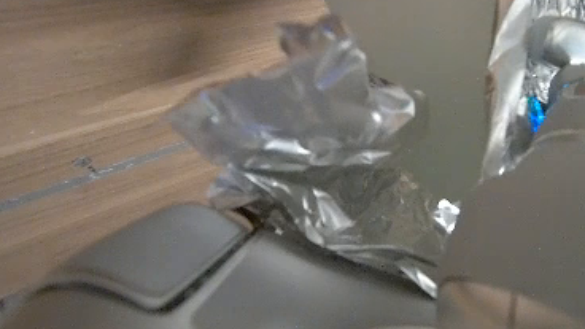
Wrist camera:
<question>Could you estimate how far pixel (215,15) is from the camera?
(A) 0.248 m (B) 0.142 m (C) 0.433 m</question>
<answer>(A)</answer>
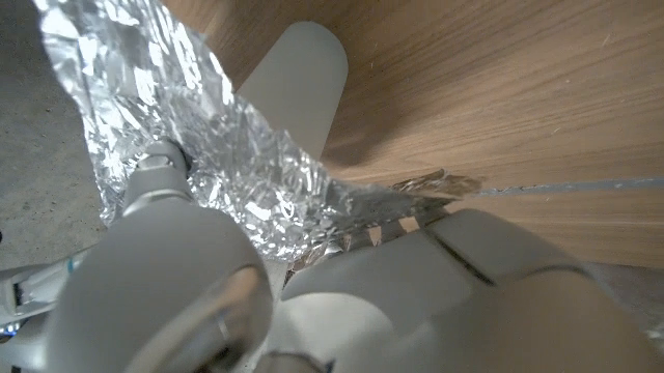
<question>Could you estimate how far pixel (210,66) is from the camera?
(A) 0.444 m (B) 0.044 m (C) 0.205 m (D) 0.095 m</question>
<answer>(D)</answer>
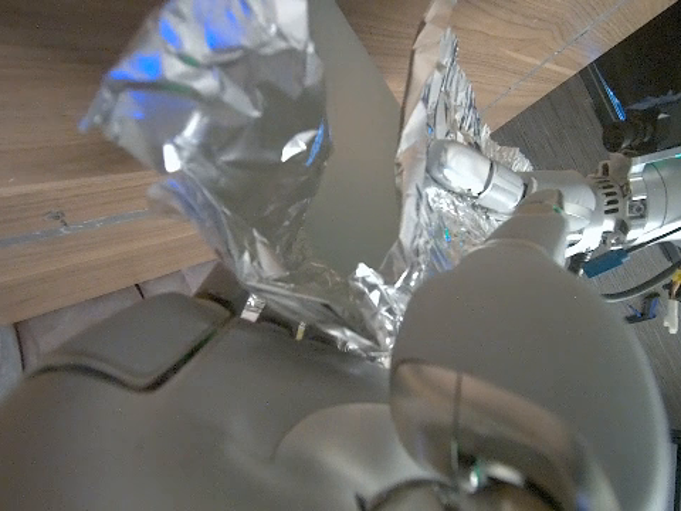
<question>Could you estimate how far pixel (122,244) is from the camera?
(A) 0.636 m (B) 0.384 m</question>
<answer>(B)</answer>
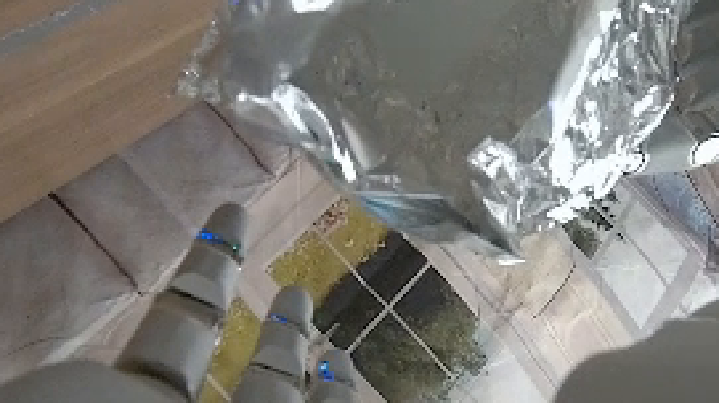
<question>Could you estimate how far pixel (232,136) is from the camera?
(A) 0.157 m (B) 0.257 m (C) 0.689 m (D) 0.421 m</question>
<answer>(C)</answer>
